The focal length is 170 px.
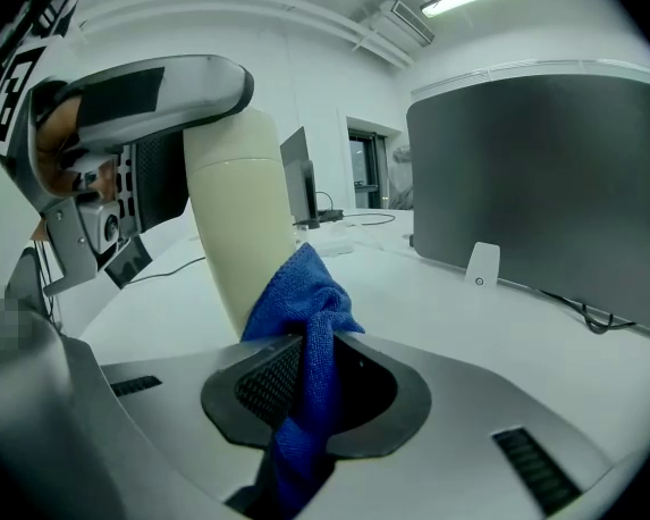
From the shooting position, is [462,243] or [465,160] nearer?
[465,160]

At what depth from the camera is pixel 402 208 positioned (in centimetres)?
127.7

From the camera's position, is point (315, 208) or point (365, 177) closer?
point (315, 208)

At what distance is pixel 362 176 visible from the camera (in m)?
2.406

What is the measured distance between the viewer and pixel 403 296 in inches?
8.01

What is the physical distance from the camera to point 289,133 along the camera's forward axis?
1.326 meters

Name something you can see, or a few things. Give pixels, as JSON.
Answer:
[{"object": "grey partition", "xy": [548, 186]}, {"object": "bunched cloth", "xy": [301, 301]}]

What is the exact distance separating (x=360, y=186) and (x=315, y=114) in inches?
45.21

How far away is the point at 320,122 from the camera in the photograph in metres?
1.439

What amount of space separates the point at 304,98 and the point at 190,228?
1624 mm

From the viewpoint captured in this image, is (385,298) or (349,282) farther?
(349,282)

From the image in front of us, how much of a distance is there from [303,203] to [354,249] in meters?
0.261

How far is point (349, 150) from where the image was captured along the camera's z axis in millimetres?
1700

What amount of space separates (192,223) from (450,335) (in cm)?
156.3

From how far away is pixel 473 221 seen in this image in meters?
0.180

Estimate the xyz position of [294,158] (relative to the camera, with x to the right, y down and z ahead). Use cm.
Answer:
(-15.8, -53.1, 80.0)

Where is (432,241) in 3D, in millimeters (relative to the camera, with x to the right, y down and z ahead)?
(168, -27, 243)

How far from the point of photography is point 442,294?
0.632 feet
